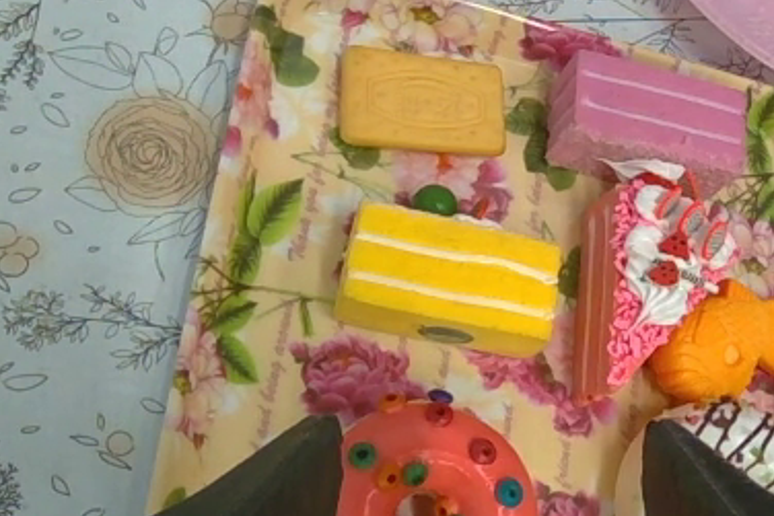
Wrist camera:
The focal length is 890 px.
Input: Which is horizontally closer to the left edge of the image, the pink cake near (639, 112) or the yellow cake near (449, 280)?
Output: the yellow cake
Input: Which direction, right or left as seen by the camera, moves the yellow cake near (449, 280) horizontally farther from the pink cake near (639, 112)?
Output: left
